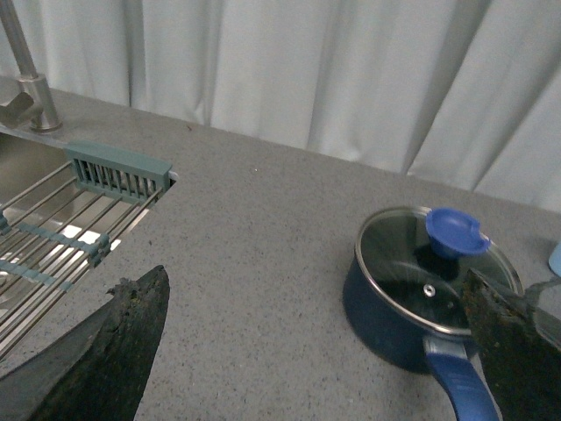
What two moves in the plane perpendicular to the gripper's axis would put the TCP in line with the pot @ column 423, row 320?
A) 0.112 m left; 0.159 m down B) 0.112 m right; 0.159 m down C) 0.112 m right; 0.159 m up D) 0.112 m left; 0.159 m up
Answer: B
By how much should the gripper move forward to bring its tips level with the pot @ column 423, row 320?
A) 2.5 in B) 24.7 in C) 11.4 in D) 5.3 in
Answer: D
